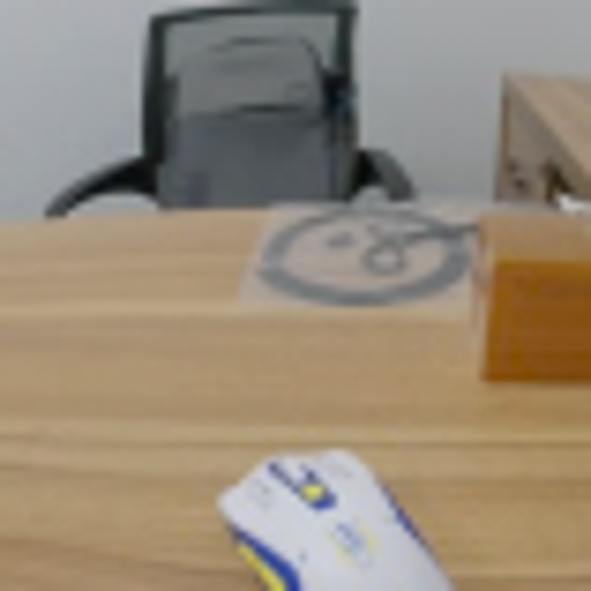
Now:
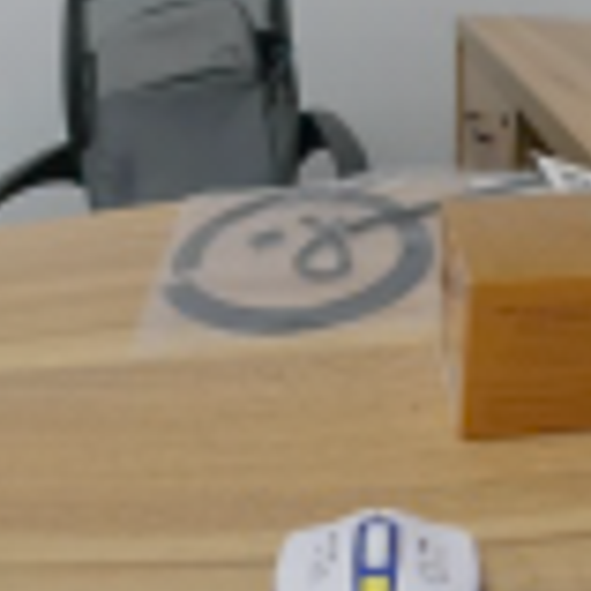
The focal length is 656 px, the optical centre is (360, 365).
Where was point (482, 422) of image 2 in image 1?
[497, 368]
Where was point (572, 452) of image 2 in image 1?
[562, 395]
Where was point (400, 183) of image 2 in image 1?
[446, 208]
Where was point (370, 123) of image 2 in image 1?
[419, 161]
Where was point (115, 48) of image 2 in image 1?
[195, 75]
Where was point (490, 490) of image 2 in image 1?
[500, 413]
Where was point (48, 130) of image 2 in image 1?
[124, 145]
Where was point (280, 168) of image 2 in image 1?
[339, 194]
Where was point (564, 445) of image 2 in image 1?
[557, 391]
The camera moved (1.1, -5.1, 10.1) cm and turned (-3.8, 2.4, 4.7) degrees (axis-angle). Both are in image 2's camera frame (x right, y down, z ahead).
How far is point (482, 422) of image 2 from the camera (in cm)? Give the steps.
Match in image 1: (497, 368)
Lens distortion: small
With the camera's turn undone = (497, 368) rotated by (3.8, -2.4, -4.7) degrees = (467, 315)
Disparity in y = 315 - 422 = -107 px
Pixels from centre = 315 - 365 = -50 px
Depth = (focal length * move down - pixels from centre * move ahead) / disparity = (656 * (-5.1) - (-50) * 10.1) / (-107) = (-3345.6 - (-505)) / (-107) = -2840.6 / (-107) = 26.5 cm
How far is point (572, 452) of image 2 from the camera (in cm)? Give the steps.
Match in image 1: (562, 395)
Lens distortion: too large to triangulate
Depth ~ 25.5 cm
